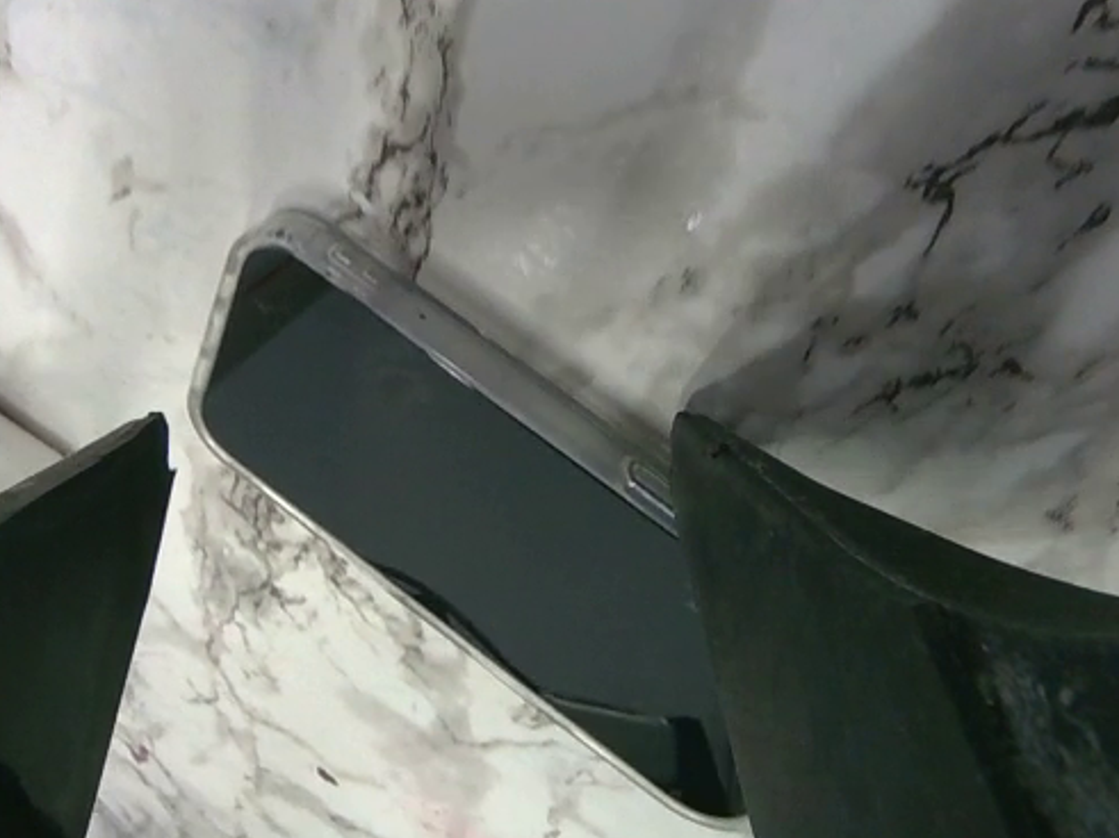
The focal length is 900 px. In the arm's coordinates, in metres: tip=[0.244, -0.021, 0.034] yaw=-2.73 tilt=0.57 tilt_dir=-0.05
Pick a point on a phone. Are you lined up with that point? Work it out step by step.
Phone: pixel (493, 499)
Spot straight below the gripper: (462, 381)
Offset right in the picture ≈ 0.007 m
Offset up in the picture ≈ -0.026 m
Picture right, in the arm's axes = (cos(yaw), sin(yaw)) = (cos(-2.73), sin(-2.73)) = (-0.916, -0.400)
Picture up, in the arm's axes = (-sin(yaw), cos(yaw)) = (0.400, -0.916)
Move = offset right * picture right + offset up * picture up = 0.007 * (-0.916, -0.400) + (-0.026) * (0.400, -0.916) = (-0.017, 0.021) m
Goal = tip + move = (0.244, -0.021) + (-0.017, 0.021) = (0.227, 0.000) m
Distance to move = sqrt((-0.017)^2 + 0.021^2) = 0.027 m
Lined up (within 0.02 m)? 0.027 >= 0.02, so no
